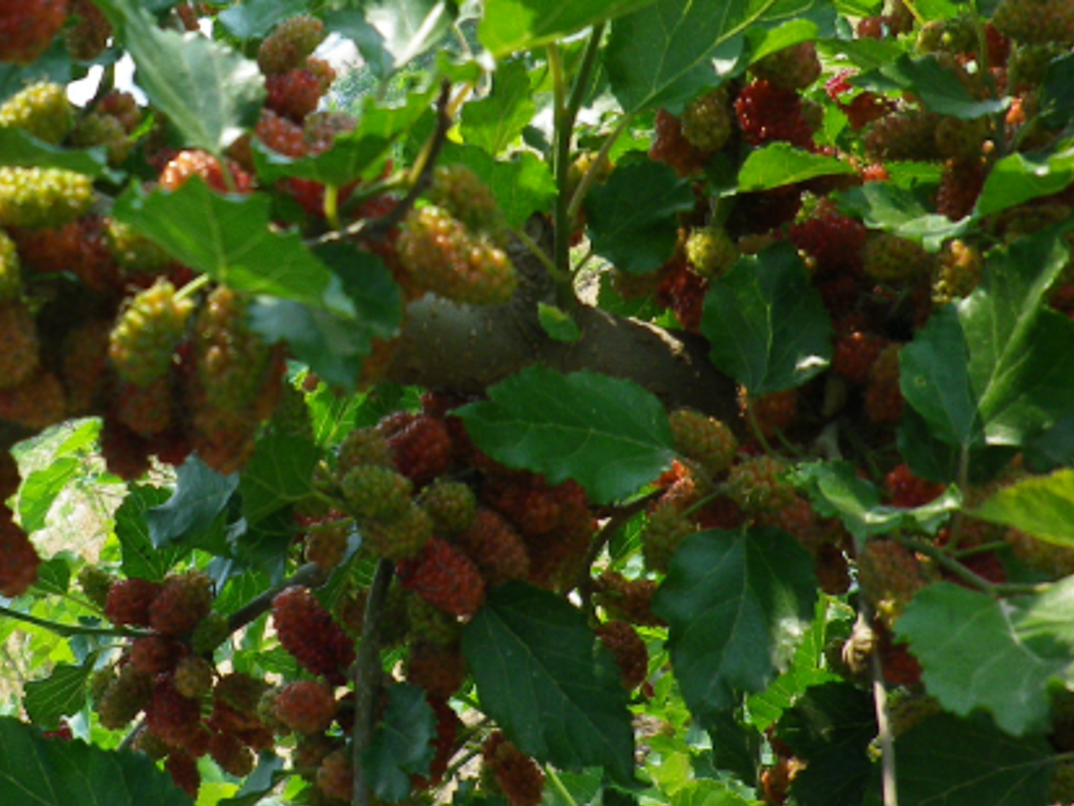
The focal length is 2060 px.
- Can I get the width of the unripe green mulberry at (149,334)?
- 0.012 m
- Please tell me how long the unripe green mulberry at (149,334) is.
- 0.019 m
- How far apart, point to point, are the twig at (367,690) and the unripe green mulberry at (149,334)?
- 0.139 m
- How far away does the thick branch at (526,344) sit from the point where this was shot?
- 0.513 m
- I'm trying to tell which is farther from the camera, the twig at (367,690) or the unripe green mulberry at (149,334).
- The twig
